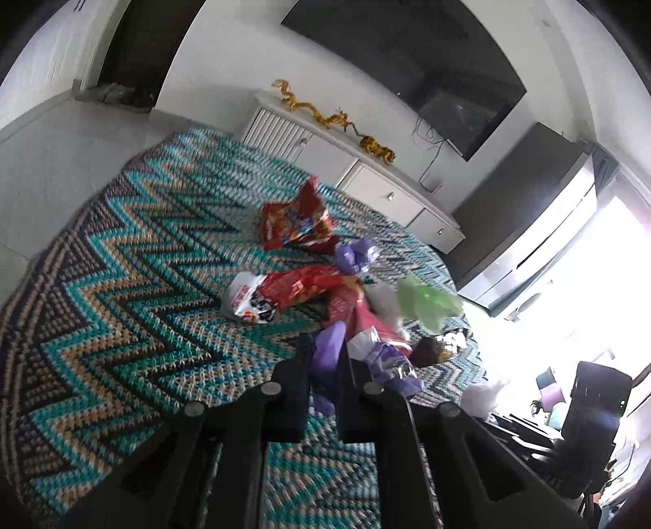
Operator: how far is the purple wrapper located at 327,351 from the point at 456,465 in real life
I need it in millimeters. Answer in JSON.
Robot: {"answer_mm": 74}
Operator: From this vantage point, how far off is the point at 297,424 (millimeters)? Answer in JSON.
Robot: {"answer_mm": 67}
